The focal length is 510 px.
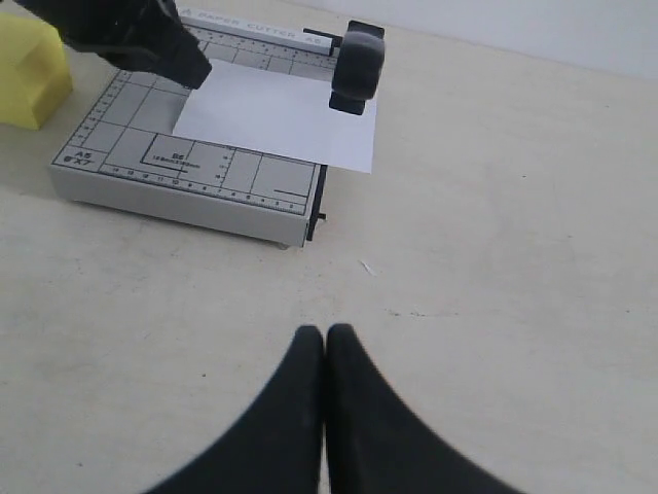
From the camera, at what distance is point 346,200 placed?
0.412m

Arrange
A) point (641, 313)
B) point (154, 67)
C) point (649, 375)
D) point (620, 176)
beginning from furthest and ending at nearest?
point (620, 176) > point (641, 313) > point (649, 375) > point (154, 67)

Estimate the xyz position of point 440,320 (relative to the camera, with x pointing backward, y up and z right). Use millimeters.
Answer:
(-350, -66, 78)

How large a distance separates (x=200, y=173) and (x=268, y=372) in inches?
5.65

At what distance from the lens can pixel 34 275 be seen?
326mm

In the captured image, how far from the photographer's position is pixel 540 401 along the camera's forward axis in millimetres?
323

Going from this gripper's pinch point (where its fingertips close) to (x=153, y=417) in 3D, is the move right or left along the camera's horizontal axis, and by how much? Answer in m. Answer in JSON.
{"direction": "left", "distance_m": 0.095}

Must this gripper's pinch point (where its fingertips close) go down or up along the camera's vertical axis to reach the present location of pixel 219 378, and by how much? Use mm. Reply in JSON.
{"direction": "down", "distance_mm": 59}

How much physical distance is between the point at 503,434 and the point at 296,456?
0.913 feet

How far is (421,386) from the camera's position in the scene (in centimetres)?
31.6

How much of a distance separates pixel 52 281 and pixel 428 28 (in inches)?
19.45

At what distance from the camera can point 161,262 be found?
0.347 metres

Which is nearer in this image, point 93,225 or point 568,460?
point 568,460

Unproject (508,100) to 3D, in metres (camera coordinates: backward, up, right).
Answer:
(-0.546, 0.133, 0.194)

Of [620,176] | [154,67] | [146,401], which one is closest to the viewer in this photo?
[146,401]

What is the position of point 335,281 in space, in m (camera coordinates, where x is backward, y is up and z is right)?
(-0.358, -0.040, 0.006)

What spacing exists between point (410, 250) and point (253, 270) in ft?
0.396

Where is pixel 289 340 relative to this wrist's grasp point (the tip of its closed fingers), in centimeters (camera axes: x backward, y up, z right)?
(-20.3, -4.2, -2.4)

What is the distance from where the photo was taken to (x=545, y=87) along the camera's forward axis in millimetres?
574

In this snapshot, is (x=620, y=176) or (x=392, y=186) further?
(x=620, y=176)

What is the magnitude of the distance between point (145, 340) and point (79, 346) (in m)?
0.036

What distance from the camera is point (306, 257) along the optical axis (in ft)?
1.208

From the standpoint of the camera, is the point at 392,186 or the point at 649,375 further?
the point at 392,186

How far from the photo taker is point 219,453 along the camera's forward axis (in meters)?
0.068

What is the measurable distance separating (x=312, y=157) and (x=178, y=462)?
21.9 cm

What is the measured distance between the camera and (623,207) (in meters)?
0.459

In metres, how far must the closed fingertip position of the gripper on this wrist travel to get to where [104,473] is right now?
0.203
